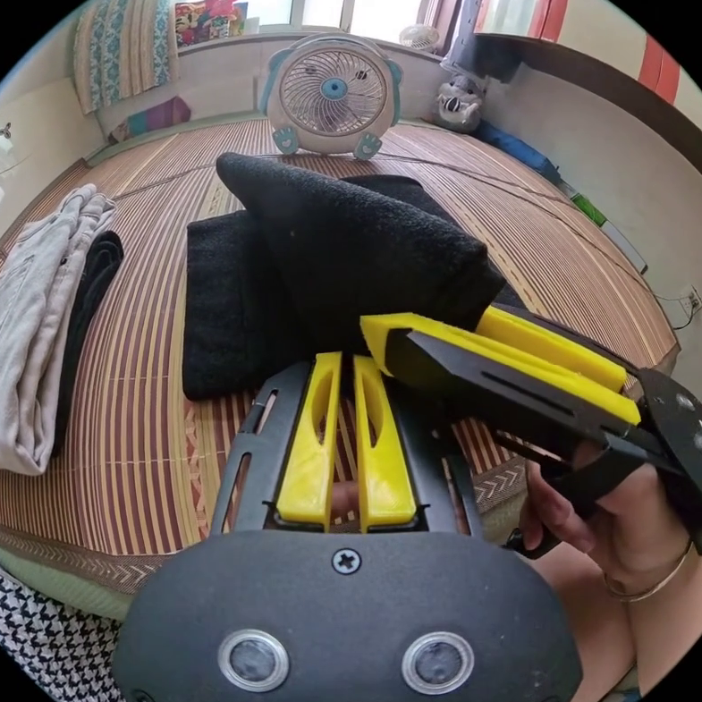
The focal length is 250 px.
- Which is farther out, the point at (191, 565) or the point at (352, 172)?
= point at (352, 172)
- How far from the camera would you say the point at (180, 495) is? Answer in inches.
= 6.4
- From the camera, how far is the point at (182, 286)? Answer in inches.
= 10.5
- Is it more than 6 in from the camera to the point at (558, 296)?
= Yes
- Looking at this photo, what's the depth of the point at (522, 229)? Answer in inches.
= 18.6
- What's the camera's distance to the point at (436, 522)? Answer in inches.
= 2.3
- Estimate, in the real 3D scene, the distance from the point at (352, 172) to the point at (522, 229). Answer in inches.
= 16.1
